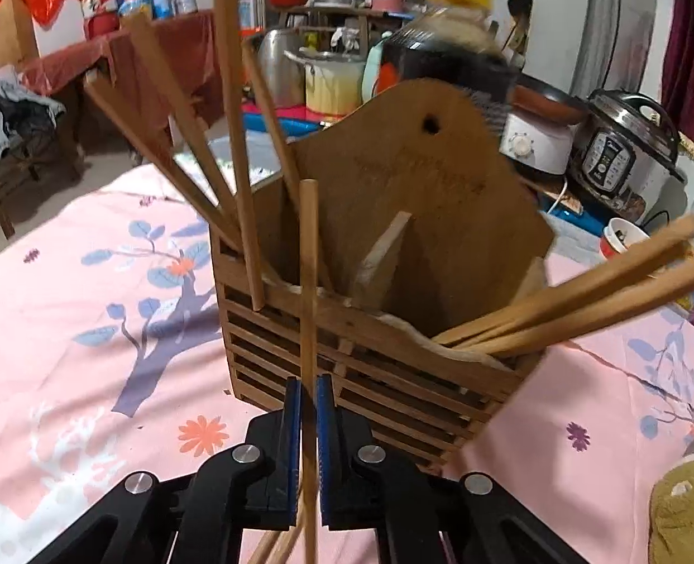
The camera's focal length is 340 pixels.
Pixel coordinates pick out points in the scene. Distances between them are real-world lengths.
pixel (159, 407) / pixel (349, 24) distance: 1999 mm
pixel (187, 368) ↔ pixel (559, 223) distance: 582 mm
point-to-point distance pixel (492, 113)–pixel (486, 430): 199 mm
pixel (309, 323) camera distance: 121 mm
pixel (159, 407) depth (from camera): 195 mm
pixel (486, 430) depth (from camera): 213 mm
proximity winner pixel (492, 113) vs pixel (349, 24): pixel (492, 113)
